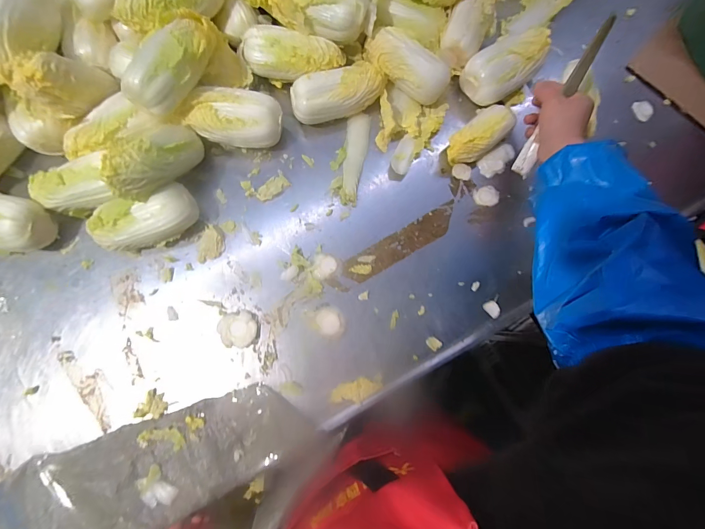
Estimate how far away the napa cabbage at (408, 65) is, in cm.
50.8
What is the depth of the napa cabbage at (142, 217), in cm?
48.5
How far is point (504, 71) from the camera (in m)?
0.492
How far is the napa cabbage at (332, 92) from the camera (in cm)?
51.7
